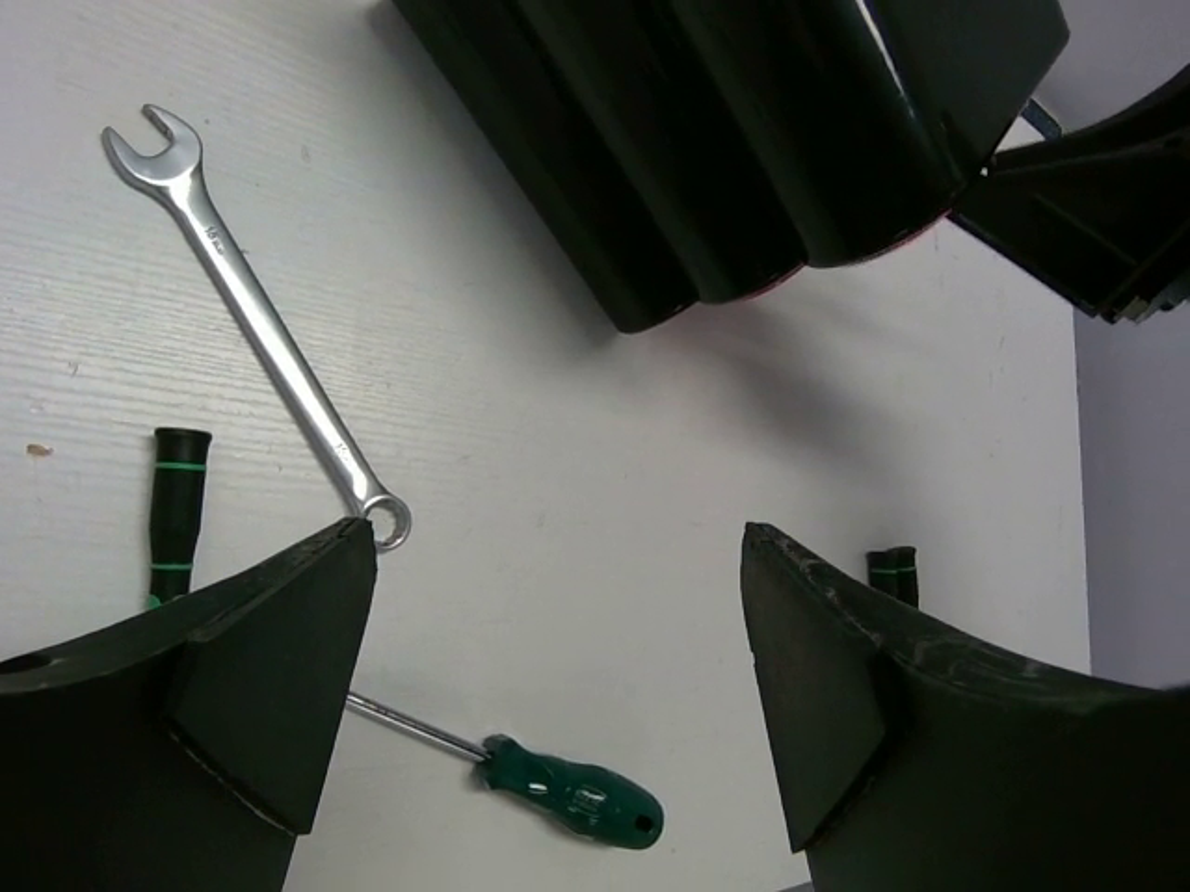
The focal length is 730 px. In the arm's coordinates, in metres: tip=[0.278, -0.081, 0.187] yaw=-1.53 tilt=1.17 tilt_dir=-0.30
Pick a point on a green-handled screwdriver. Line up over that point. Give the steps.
Green-handled screwdriver: at (568, 798)
Going straight down, the gripper lands at: (299, 554)
Offset right in the picture ≈ 0.116 m
Offset up in the picture ≈ -0.105 m
Picture right, in the arm's axes = (cos(yaw), sin(yaw)) = (cos(-1.53), sin(-1.53)) = (0.041, -0.999)
Picture up, in the arm's axes = (-sin(yaw), cos(yaw)) = (0.999, 0.041)
Move = offset right × picture right + offset up × picture up = 0.116 × (0.041, -0.999) + (-0.105) × (0.999, 0.041) = (-0.100, -0.120) m
New position = tip + move = (0.278, -0.081) + (-0.100, -0.120) = (0.178, -0.201) m
Length of the move = √((-0.100)² + (-0.120)²) = 0.156 m
Lined up already (within 0.02 m)? 0.156 ≥ 0.02, so no
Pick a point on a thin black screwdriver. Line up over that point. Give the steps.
Thin black screwdriver: at (177, 504)
Going straight down, the gripper lands at: (299, 554)
Offset right in the picture ≈ -0.046 m
Offset up in the picture ≈ 0.016 m
Picture right, in the arm's axes = (cos(yaw), sin(yaw)) = (cos(-1.53), sin(-1.53)) = (0.041, -0.999)
Picture up, in the arm's axes = (-sin(yaw), cos(yaw)) = (0.999, 0.041)
Move = offset right × picture right + offset up × picture up = -0.046 × (0.041, -0.999) + 0.016 × (0.999, 0.041) = (0.014, 0.047) m
New position = tip + move = (0.278, -0.081) + (0.014, 0.047) = (0.292, -0.034) m
Length of the move = √(0.014² + 0.047²) = 0.049 m
Lined up already (within 0.02 m)? 0.049 ≥ 0.02, so no
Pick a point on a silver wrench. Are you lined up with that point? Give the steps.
Silver wrench: at (263, 316)
Going straight down, the gripper lands at: (299, 554)
Offset right in the picture ≈ -0.022 m
Offset up in the picture ≈ 0.091 m
Picture right, in the arm's axes = (cos(yaw), sin(yaw)) = (cos(-1.53), sin(-1.53)) = (0.041, -0.999)
Picture up, in the arm's axes = (-sin(yaw), cos(yaw)) = (0.999, 0.041)
Move = offset right × picture right + offset up × picture up = -0.022 × (0.041, -0.999) + 0.091 × (0.999, 0.041) = (0.090, 0.026) m
New position = tip + move = (0.278, -0.081) + (0.090, 0.026) = (0.368, -0.055) m
Length of the move = √(0.090² + 0.026²) = 0.094 m
Lined up (within 0.02 m)? 0.094 ≥ 0.02, so no
